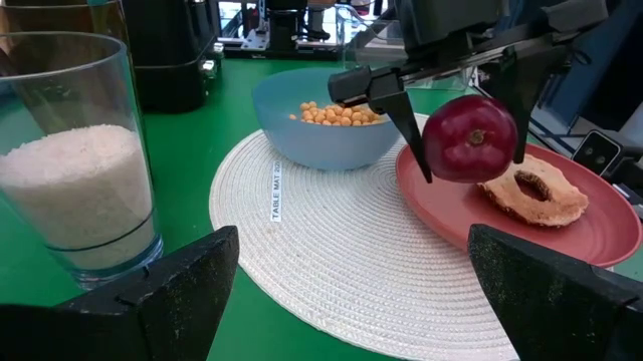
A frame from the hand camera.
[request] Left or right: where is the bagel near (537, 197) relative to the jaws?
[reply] Right.
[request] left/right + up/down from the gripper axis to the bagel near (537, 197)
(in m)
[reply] 0.194 meters to the right, 0.063 meters down.
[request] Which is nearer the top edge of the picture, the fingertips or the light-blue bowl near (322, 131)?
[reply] The light-blue bowl near (322, 131).
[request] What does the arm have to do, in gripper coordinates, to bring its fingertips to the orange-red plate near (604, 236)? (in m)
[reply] 0.220 meters to the right, 0.076 meters down, 0.139 meters forward.
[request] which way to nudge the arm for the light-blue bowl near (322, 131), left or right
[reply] Left.
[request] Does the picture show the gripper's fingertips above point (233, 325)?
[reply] Yes.
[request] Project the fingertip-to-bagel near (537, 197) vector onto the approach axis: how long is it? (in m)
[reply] 0.193 meters.
